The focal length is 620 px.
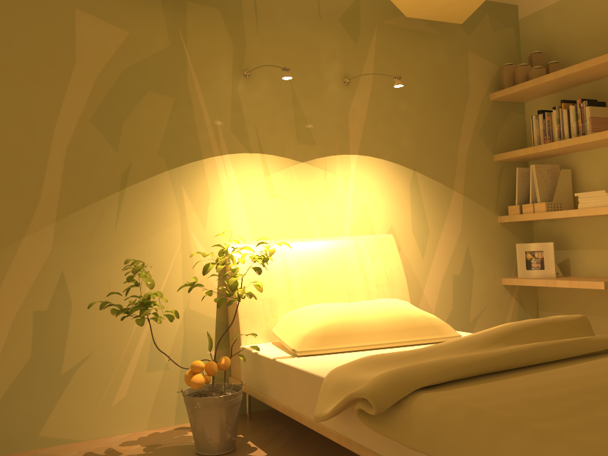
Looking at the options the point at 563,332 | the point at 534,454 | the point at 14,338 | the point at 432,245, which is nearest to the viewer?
the point at 534,454

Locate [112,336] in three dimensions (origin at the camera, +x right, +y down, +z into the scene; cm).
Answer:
(-92, 52, 294)

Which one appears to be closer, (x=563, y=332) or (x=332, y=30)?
(x=563, y=332)

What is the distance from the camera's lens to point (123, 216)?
2994 mm

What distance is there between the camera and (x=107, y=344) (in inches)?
115

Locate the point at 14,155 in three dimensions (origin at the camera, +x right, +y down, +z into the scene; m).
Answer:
(-1.32, -0.33, 2.79)

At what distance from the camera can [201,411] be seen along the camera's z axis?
2.55 m

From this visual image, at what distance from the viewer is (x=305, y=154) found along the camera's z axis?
3.45 metres

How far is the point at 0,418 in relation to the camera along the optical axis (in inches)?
107

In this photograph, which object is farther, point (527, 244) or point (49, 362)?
point (527, 244)

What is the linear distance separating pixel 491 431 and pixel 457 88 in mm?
2902

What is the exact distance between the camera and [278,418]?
3.10 metres

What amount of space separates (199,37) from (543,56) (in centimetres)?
217

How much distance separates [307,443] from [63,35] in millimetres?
2194

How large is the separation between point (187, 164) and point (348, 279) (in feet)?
3.46

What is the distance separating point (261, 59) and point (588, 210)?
6.46ft

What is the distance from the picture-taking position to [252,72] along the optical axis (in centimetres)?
333

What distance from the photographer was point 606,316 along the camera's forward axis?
3.69 metres

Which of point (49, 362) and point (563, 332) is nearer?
point (563, 332)

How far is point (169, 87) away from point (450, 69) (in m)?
1.82

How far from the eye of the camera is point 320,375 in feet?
7.37

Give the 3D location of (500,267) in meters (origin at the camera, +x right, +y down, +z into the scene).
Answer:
(1.27, 0.25, 4.03)

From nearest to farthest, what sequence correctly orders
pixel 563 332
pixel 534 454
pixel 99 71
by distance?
pixel 534 454 → pixel 563 332 → pixel 99 71
